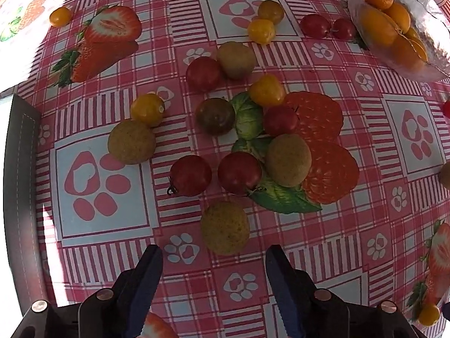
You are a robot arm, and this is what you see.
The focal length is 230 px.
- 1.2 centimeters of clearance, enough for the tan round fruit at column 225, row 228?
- no
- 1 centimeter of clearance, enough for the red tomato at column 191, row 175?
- no
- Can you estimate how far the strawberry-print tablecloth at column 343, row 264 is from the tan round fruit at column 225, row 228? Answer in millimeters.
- 85 millimeters
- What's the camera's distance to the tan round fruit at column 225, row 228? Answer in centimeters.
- 11.6 centimeters
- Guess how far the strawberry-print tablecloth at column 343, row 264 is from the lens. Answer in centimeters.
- 12.9 centimeters
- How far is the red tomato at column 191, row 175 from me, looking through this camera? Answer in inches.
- 4.5 inches
